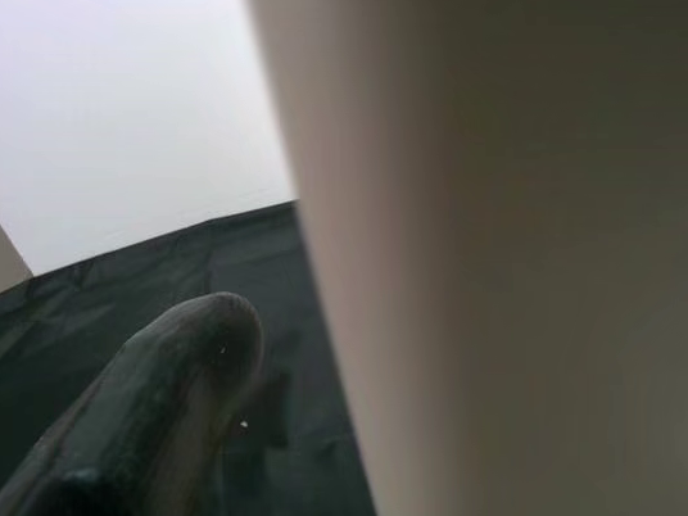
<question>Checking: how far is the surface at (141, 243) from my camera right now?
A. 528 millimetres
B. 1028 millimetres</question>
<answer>A</answer>
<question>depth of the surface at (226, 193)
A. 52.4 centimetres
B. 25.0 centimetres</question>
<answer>A</answer>
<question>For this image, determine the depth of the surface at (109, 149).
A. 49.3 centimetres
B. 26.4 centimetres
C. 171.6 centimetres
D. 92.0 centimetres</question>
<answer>A</answer>
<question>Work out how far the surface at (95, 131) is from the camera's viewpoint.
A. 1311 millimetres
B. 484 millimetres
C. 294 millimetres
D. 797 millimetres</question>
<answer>B</answer>
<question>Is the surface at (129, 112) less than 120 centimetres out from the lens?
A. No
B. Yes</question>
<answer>B</answer>
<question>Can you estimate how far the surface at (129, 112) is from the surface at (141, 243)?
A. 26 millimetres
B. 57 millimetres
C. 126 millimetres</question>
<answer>C</answer>
